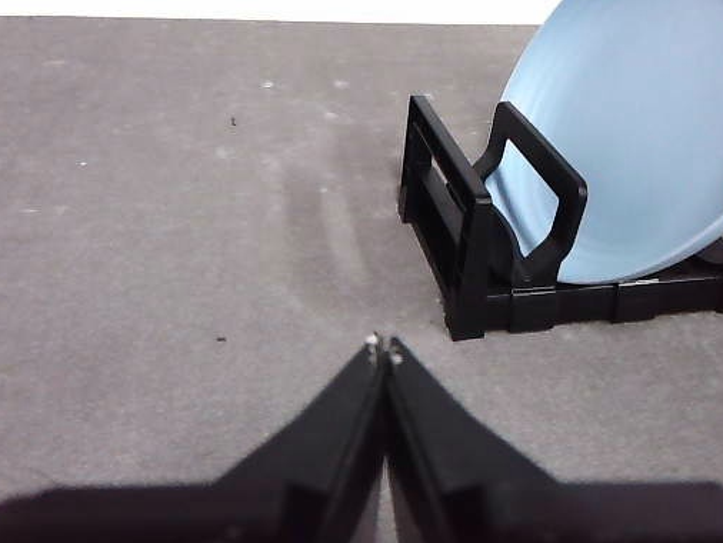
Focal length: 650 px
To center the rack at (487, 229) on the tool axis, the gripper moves 4.6 cm to the right and 2.8 cm down.
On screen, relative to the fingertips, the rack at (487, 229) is higher.
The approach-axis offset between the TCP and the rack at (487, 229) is 15.1 cm.
